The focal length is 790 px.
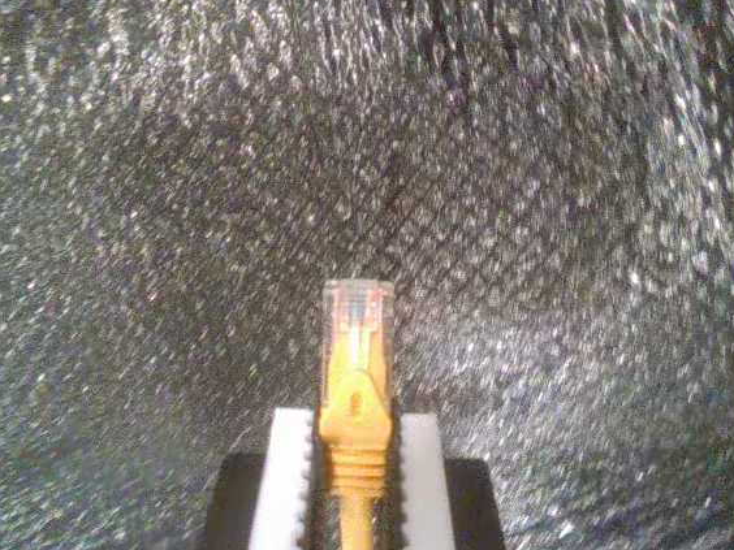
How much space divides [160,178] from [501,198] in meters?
0.140

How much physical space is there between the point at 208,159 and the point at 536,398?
16.7 cm

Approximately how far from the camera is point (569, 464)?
331 mm

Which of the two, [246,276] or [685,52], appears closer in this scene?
[685,52]

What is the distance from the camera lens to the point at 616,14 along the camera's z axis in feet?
0.965

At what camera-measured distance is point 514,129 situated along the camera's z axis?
0.308 meters

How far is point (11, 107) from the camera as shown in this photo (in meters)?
0.326

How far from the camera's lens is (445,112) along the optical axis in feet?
1.017

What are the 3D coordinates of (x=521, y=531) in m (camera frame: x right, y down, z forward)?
(0.065, 0.108, 0.338)

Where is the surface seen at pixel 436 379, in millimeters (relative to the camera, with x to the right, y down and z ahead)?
(29, 44, 332)

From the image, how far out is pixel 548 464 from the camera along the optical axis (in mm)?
332

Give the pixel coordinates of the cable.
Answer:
(355, 397)

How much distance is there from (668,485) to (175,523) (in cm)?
21.1

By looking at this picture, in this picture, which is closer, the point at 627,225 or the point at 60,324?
the point at 627,225

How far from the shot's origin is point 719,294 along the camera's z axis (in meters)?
0.314

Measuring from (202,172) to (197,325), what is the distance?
0.215ft

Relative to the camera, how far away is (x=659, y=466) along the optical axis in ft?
1.075
